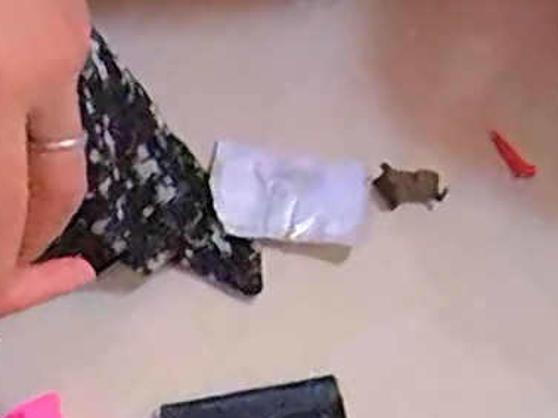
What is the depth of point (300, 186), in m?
0.520
